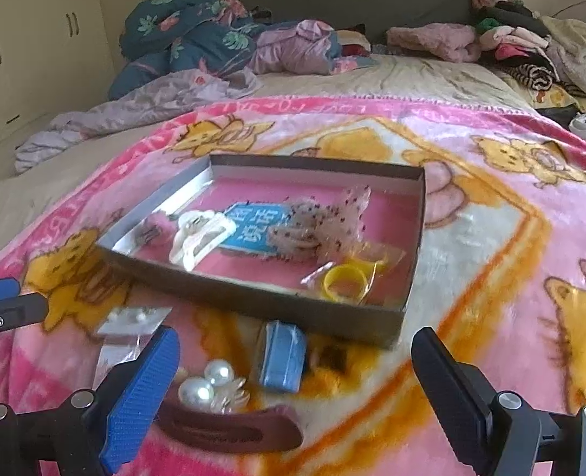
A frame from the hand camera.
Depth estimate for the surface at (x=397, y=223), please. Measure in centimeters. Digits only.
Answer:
33.7
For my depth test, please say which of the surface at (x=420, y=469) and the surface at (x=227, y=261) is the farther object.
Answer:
surface at (x=227, y=261)
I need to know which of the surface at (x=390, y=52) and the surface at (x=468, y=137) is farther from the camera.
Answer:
surface at (x=390, y=52)
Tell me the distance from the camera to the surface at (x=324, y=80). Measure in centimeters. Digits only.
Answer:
107.8
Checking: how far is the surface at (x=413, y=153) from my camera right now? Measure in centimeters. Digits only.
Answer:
48.3
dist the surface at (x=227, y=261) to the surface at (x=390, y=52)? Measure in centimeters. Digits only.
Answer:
171.6
